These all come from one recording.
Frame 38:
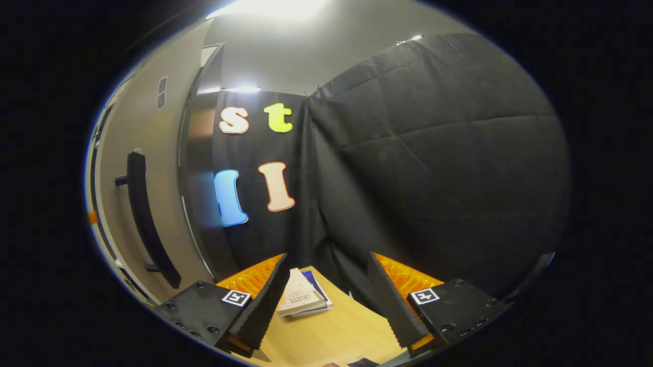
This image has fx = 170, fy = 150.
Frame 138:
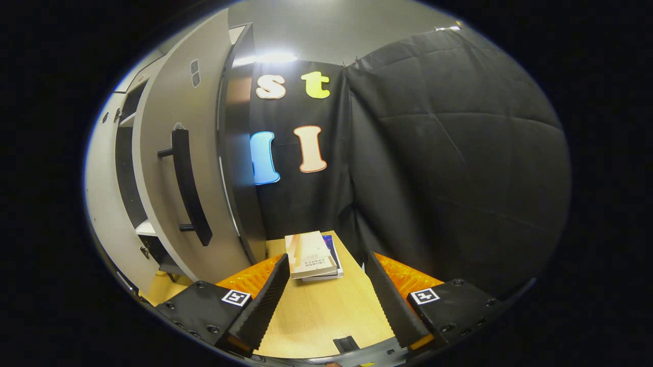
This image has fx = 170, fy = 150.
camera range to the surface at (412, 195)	26.0 in
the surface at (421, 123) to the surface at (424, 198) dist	14.0 in
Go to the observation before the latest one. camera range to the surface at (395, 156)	23.7 in
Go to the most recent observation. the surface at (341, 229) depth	43.0 in
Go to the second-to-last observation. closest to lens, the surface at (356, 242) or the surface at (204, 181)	the surface at (204, 181)
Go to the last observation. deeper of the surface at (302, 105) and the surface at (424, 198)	the surface at (302, 105)
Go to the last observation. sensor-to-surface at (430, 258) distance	22.5 in
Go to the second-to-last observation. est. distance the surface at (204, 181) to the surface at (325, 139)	29.4 in
